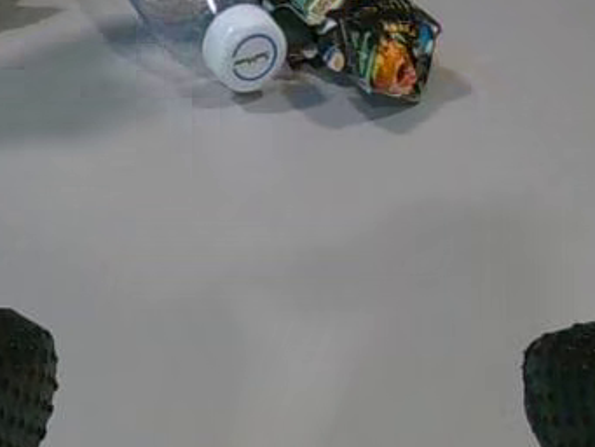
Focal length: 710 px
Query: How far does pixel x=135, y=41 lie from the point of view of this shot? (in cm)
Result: Estimated at 33.5 cm.
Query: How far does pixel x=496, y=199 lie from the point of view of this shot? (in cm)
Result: Estimated at 23.9 cm.
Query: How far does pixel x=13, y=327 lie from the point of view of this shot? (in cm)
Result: Estimated at 8.5 cm.
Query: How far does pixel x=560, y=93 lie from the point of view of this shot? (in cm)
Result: Estimated at 29.6 cm.
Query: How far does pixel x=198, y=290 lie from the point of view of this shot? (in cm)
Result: Estimated at 20.1 cm.
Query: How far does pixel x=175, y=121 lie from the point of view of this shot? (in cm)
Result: Estimated at 27.6 cm.
